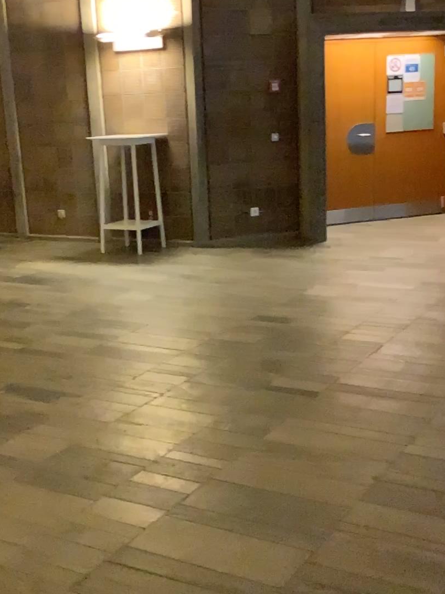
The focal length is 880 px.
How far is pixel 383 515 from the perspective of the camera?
3.21 m

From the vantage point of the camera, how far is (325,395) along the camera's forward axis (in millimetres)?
4476

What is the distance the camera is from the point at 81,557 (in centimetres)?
295

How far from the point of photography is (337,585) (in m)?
2.75

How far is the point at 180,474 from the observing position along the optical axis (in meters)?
3.60

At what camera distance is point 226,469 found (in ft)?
11.9

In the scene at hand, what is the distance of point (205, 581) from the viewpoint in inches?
110

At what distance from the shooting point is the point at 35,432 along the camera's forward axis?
4100mm

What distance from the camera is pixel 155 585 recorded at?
2.77 m
